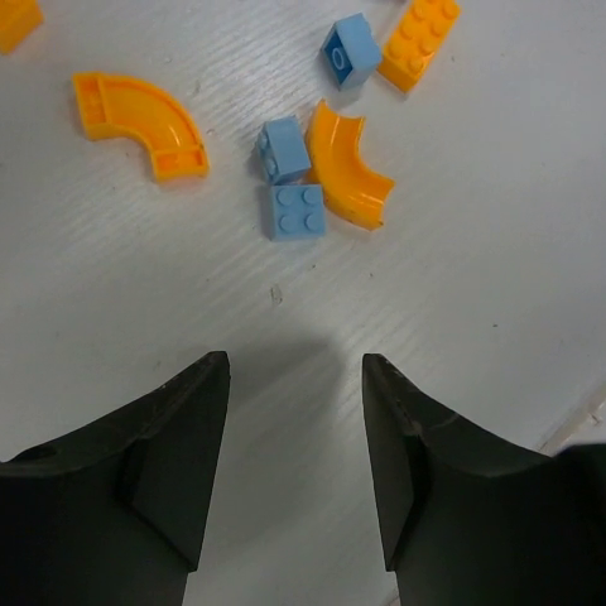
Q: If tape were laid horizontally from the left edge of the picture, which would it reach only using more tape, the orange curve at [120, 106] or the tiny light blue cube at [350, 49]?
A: The tiny light blue cube.
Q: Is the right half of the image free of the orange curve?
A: Yes.
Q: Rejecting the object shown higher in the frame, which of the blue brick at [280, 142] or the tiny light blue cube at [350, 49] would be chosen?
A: The blue brick.
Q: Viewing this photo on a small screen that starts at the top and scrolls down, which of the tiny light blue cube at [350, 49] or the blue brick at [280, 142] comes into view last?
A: The blue brick.
